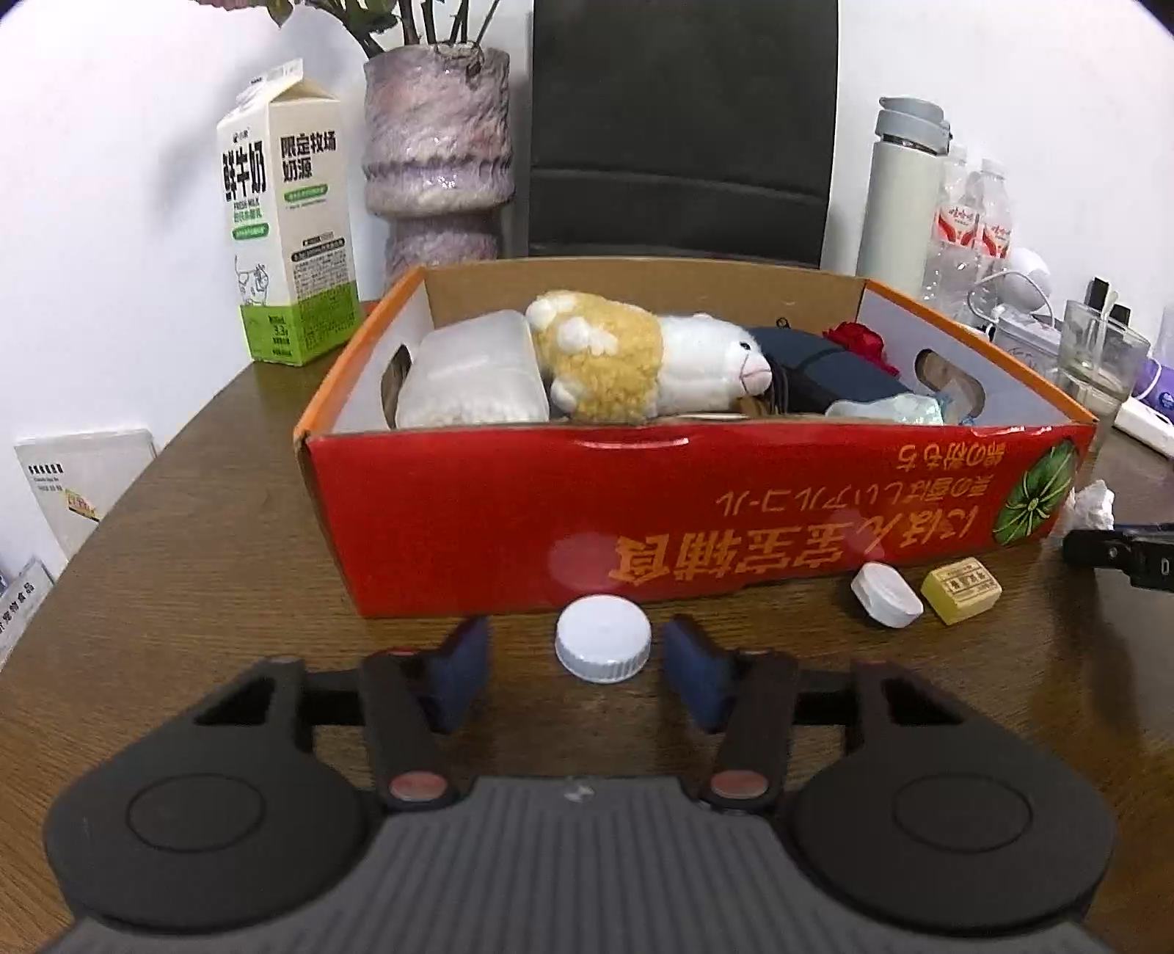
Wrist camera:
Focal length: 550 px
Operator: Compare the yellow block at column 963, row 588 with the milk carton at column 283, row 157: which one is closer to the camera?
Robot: That would be the yellow block.
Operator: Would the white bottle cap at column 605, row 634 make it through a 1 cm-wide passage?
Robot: no
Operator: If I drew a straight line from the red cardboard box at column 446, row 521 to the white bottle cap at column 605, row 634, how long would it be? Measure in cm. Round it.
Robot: Approximately 6 cm.
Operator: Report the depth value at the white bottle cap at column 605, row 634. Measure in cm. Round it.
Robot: Somewhere near 16 cm.
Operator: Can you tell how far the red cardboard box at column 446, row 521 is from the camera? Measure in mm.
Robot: Somewhere near 150 mm.
